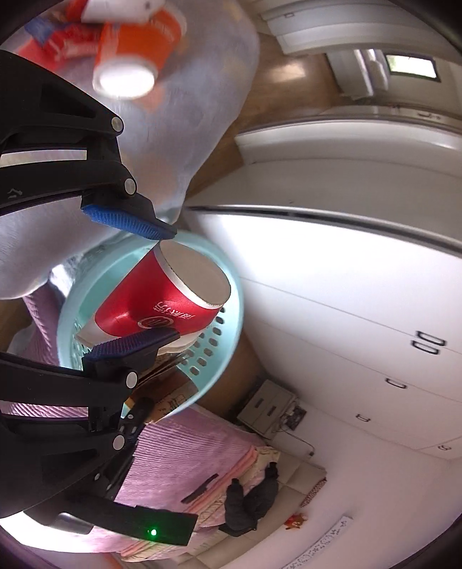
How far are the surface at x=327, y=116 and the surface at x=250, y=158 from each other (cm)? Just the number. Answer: 51.7
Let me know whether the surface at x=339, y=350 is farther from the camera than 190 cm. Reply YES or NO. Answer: NO.
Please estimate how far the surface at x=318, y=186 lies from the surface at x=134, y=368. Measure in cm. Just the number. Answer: 69.8
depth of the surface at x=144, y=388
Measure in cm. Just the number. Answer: 20.0
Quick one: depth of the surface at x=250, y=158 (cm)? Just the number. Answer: 108.5
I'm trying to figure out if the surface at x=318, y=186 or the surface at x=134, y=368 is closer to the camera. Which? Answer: surface at x=134, y=368
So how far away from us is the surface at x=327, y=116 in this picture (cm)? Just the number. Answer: 68.1
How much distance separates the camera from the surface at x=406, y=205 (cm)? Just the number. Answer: 38.1
